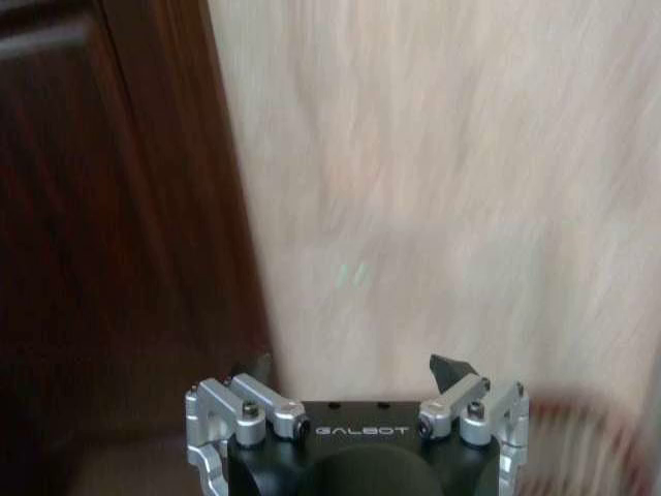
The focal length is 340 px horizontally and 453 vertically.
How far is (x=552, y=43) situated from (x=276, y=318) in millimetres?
350

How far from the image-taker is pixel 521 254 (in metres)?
0.353

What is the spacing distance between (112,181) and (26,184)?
0.383 ft

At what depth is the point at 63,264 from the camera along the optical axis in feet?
1.468

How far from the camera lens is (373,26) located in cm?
29.6

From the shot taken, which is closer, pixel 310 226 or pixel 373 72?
pixel 373 72

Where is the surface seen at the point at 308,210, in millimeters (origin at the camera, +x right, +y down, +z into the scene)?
(-28, -36, 364)

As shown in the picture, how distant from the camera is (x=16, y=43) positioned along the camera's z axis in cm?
35.7

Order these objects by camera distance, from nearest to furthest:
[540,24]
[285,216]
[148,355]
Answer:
[540,24], [285,216], [148,355]

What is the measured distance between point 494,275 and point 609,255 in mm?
114

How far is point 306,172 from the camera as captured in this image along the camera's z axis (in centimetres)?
35.0

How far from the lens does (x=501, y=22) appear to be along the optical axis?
284 mm

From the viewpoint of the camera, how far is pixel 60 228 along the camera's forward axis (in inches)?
16.98

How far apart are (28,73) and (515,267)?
0.556 m

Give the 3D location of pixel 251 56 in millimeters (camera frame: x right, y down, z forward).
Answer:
(-77, -139, 313)

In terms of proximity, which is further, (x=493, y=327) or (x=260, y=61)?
(x=493, y=327)

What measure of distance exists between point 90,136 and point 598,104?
52.7 cm

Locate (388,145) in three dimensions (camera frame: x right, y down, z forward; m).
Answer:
(0.055, -0.081, 0.331)

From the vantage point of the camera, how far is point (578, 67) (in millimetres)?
288

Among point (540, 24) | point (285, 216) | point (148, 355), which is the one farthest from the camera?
point (148, 355)

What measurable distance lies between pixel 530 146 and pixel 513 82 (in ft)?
0.162

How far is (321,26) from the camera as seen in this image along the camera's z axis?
29.9 centimetres

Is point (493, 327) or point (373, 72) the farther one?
point (493, 327)
